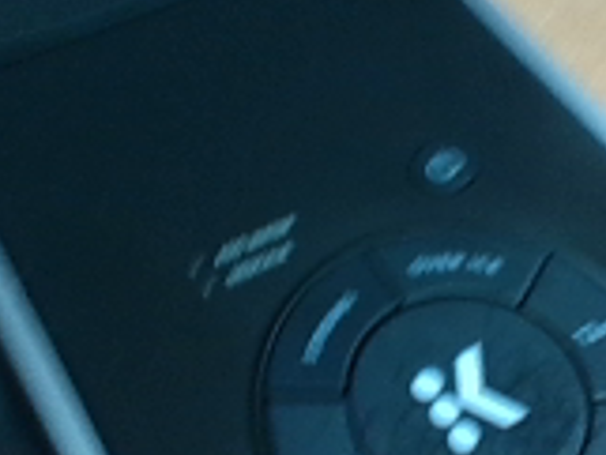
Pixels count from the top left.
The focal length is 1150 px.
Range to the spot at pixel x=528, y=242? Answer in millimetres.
about 202 mm

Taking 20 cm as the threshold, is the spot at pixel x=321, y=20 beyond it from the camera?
yes

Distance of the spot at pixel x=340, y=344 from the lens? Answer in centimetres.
about 19.1 cm

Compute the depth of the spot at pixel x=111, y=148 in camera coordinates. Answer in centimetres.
about 21.6 cm

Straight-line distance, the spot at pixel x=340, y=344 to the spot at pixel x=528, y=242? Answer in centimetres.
about 4.0 cm

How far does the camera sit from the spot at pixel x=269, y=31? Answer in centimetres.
about 23.4 cm

